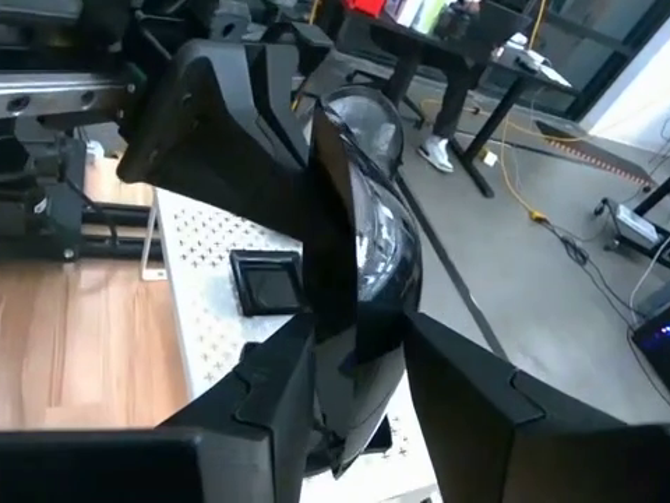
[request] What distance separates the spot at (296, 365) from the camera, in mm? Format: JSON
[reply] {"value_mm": 76}
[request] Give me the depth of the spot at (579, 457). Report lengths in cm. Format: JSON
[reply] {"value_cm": 4.6}
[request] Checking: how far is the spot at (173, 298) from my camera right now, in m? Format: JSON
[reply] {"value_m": 0.349}
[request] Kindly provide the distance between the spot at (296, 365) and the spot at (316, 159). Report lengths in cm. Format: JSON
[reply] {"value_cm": 8.7}
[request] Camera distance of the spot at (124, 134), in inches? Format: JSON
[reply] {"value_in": 5.9}
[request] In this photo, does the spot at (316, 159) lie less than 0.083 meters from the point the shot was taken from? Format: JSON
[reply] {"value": false}
